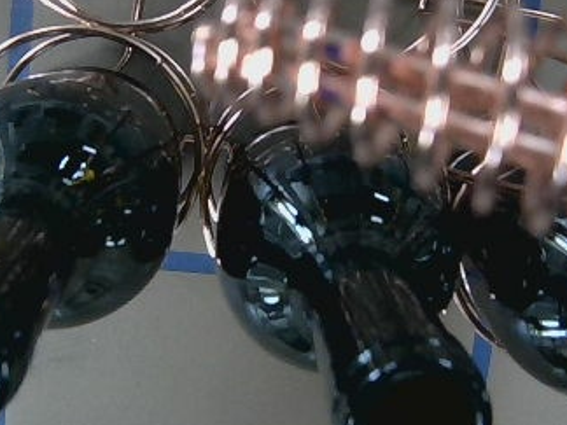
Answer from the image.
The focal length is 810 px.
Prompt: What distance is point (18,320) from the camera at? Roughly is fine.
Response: About 14 centimeters from the camera.

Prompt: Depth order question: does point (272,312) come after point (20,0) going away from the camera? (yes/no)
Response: No.

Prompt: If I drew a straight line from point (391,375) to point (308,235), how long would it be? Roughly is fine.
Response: ~8 centimeters

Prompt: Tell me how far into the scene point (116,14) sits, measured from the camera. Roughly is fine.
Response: It's about 36 centimeters away.

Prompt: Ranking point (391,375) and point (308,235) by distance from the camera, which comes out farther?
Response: Point (308,235) is further away.

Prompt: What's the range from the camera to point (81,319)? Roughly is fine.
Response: Somewhere near 23 centimeters.

